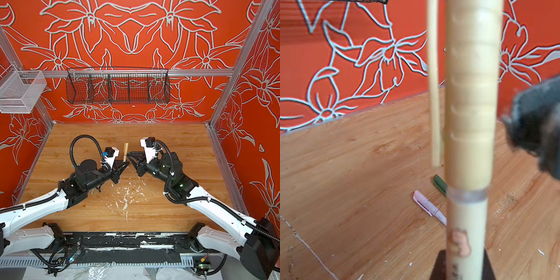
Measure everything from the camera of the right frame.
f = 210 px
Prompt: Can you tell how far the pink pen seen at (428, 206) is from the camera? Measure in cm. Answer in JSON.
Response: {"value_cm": 39.0}

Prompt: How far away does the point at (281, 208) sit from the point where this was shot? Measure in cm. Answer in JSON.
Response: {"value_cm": 38.9}

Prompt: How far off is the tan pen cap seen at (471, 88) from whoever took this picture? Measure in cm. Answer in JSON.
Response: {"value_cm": 4.6}

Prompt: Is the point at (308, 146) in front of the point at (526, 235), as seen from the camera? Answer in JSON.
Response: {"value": false}

